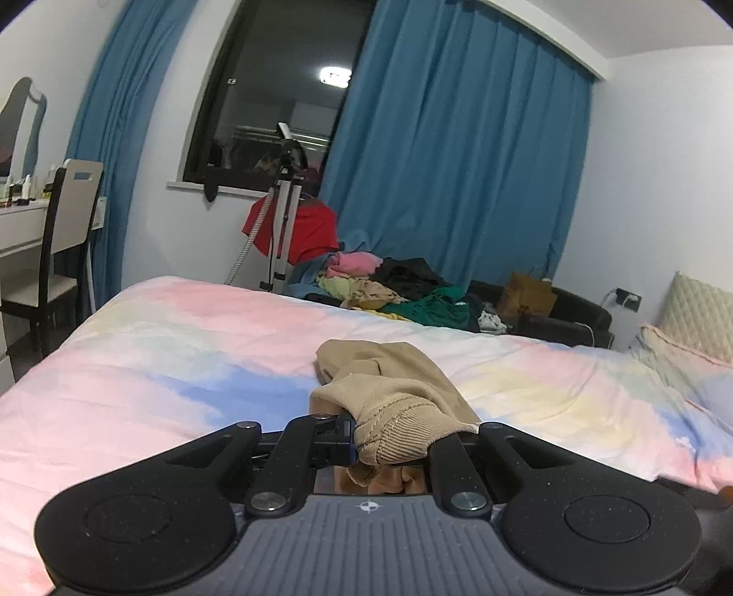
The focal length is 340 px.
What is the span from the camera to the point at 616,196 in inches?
61.94

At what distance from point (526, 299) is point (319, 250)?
46.46 inches

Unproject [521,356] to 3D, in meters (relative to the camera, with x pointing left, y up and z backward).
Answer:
(-0.383, -0.093, -0.807)

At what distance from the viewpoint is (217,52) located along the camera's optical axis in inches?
51.73

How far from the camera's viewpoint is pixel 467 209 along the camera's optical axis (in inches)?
72.66

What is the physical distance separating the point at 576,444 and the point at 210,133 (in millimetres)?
2075

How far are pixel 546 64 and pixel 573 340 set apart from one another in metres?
1.803

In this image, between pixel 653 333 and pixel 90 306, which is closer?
pixel 653 333

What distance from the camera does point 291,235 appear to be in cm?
138.8

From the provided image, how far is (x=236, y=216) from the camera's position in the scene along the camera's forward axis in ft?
5.401

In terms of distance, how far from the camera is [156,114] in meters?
1.341

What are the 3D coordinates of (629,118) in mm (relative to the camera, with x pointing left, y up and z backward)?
(-1625, 1264, -1388)

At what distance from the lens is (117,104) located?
45.14 inches

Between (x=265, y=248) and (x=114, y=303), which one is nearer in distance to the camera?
(x=114, y=303)

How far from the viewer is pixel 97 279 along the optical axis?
4.664ft

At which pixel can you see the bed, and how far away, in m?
(183, 348), 0.457 m

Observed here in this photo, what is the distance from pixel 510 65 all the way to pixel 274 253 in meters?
1.834
